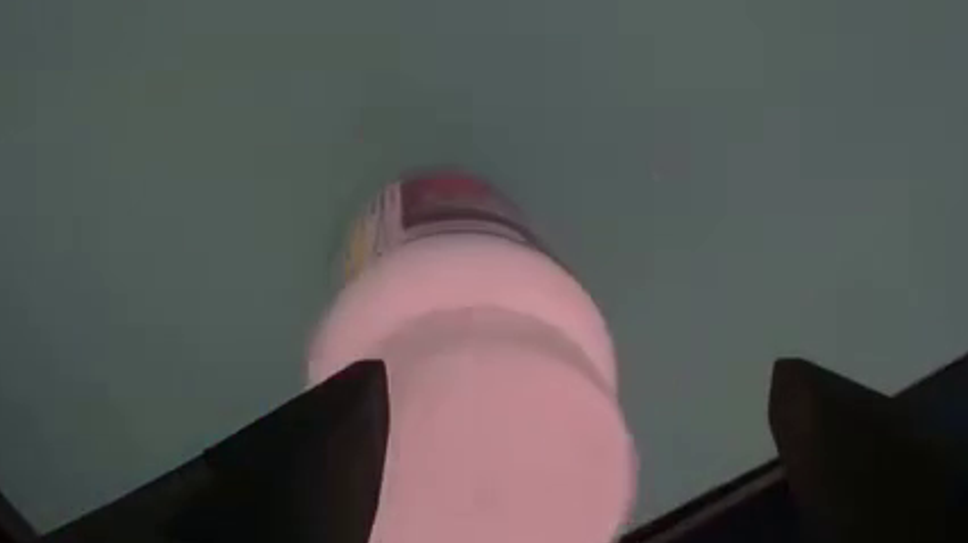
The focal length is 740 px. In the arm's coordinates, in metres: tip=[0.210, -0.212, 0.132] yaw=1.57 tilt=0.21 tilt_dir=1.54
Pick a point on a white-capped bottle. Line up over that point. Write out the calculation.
White-capped bottle: pixel (473, 430)
Spot straight below the gripper: (556, 349)
Gap right in the picture ≈ -0.015 m
Gap up in the picture ≈ -0.010 m
Picture right, in the arm's axes = (cos(yaw), sin(yaw)) = (cos(1.57), sin(1.57)) = (0.001, 1.000)
Picture up, in the arm's axes = (-sin(yaw), cos(yaw)) = (-1.000, 0.001)
Move = gap right * picture right + gap up * picture up = -0.015 * (0.001, 1.000) + (-0.010) * (-1.000, 0.001) = (0.010, -0.015) m
Target = tip + move = (0.210, -0.212) + (0.010, -0.015) = (0.220, -0.227) m
Length of the move = sqrt(0.010^2 + (-0.015)^2) = 0.018 m
Lined up to begin with (within 0.02 m)? 0.018 < 0.02, so yes
